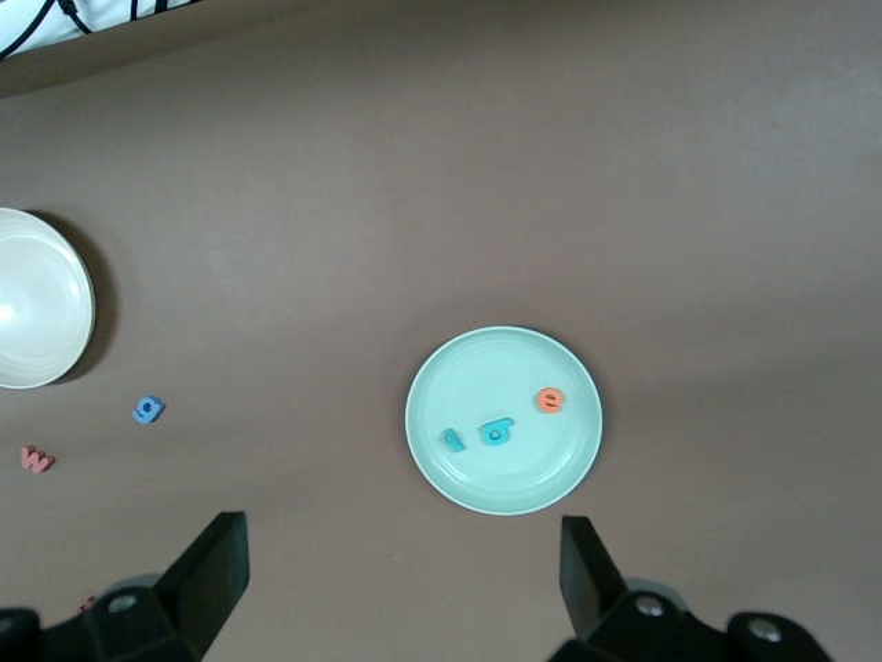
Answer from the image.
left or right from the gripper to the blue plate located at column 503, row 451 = right
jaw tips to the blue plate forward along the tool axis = 15 inches
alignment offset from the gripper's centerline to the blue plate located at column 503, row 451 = right: 3 inches / down: 4 inches
